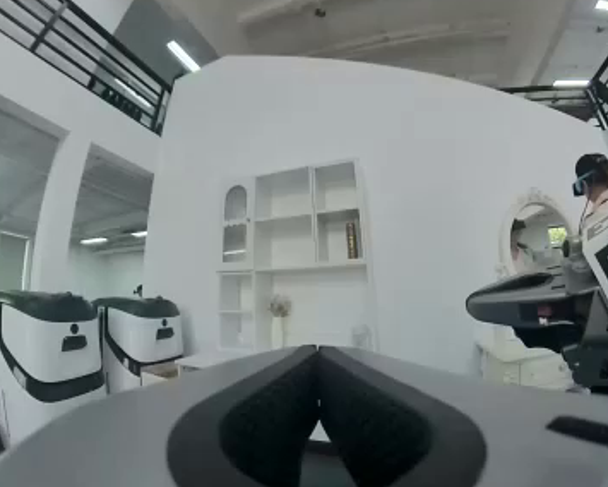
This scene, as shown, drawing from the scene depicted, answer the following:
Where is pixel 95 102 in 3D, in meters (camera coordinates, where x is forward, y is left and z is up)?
(1.827, 1.942, 1.249)

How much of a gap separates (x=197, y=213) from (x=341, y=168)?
4.437 ft

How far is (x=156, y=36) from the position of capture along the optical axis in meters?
3.194

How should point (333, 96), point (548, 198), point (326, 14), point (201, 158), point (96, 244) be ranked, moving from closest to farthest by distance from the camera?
1. point (548, 198)
2. point (333, 96)
3. point (201, 158)
4. point (326, 14)
5. point (96, 244)

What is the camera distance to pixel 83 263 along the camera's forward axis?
18.592 feet

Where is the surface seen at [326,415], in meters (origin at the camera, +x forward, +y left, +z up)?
(0.106, -0.009, -0.077)

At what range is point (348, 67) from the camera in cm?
197.0

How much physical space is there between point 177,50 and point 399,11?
13.851ft

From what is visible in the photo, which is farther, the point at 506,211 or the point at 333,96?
the point at 333,96

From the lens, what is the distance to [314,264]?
60.09 inches

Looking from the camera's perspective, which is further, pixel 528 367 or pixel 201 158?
pixel 201 158

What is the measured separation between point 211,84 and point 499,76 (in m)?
6.482

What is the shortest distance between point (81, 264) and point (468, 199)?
8024mm

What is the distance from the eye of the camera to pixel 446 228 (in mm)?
1517

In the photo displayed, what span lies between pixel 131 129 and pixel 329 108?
79.63 inches

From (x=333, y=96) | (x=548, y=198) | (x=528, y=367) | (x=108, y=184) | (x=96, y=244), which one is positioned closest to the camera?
(x=528, y=367)

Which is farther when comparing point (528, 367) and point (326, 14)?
point (326, 14)

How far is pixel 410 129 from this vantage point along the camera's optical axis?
1697mm

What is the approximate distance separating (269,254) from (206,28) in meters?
4.159

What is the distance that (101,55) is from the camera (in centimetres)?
198.8

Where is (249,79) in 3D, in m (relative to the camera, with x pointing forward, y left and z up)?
(2.346, 0.583, 1.671)

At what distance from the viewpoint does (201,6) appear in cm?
316.1

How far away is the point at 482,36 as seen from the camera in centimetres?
377.5
